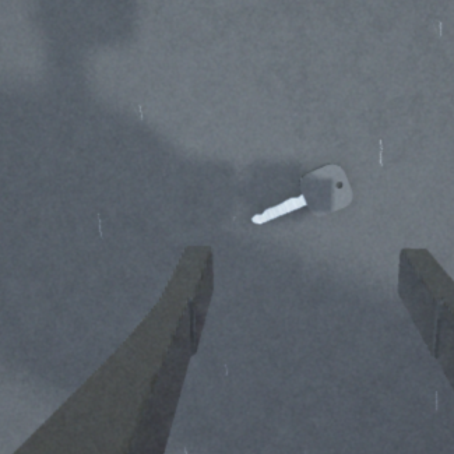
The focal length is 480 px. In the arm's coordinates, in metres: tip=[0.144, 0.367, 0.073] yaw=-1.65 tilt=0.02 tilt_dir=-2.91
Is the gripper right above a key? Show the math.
Key: at (316, 193)
Going straight down, the gripper lands at: (293, 191)
Error right in the picture ≈ 0.013 m
Error up in the picture ≈ 0.000 m
Picture right, in the arm's axes = (cos(yaw), sin(yaw)) = (cos(-1.65), sin(-1.65)) = (-0.079, -0.997)
Picture up, in the arm's axes = (-sin(yaw), cos(yaw)) = (0.997, -0.079)
Move = error right * picture right + error up * picture up = 0.013 * (-0.079, -0.997) + 0.000 * (0.997, -0.079) = (-0.001, -0.013) m
Target = tip + move = (0.144, 0.367) + (-0.001, -0.013) = (0.143, 0.354) m
Distance to move = sqrt((-0.001)^2 + (-0.013)^2) = 0.013 m
Lined up (within 0.02 m)? 0.013 < 0.02, so yes
